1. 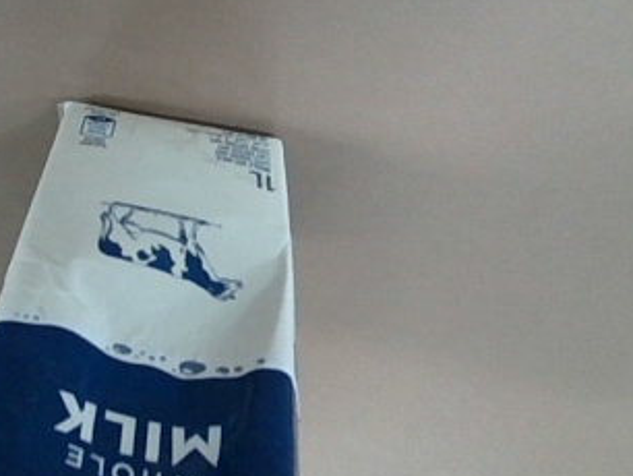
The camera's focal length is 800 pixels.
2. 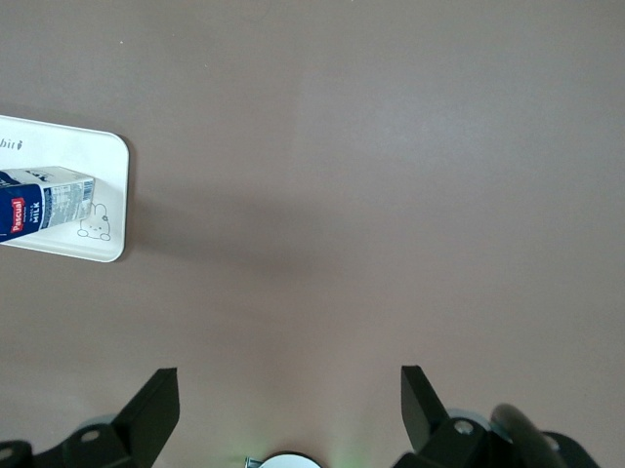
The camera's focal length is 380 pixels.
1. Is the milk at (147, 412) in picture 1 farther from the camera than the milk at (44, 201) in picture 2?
no
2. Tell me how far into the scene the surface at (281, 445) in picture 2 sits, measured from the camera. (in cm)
about 70.8 cm
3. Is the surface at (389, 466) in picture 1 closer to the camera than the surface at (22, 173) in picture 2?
yes
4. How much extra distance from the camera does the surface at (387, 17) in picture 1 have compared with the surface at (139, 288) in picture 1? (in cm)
about 7.0 cm
